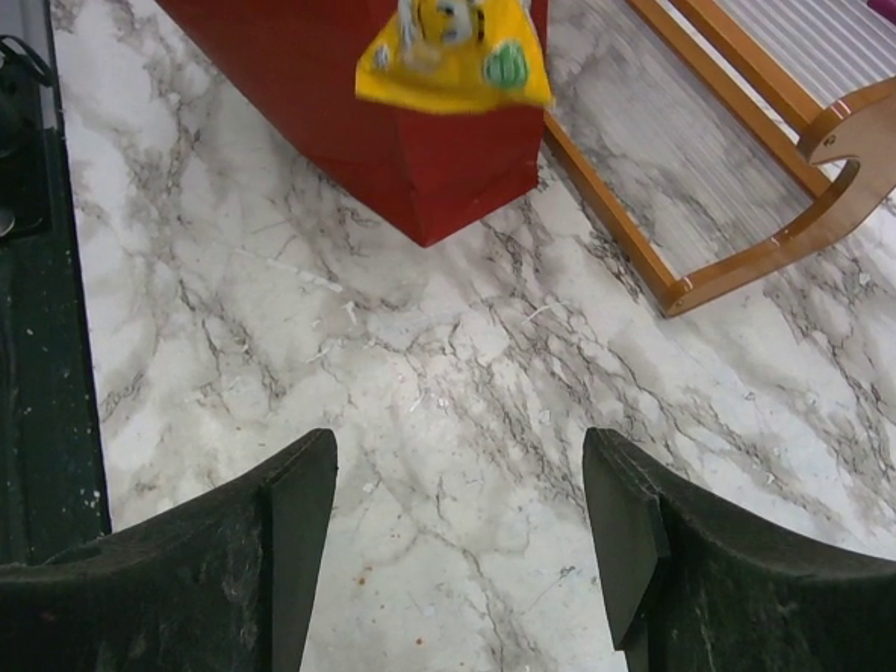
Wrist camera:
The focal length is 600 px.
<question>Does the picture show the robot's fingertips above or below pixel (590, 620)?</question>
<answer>Above</answer>
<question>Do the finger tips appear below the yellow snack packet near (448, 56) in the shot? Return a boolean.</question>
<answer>True</answer>
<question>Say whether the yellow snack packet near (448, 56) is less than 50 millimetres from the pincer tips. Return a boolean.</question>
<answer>False</answer>
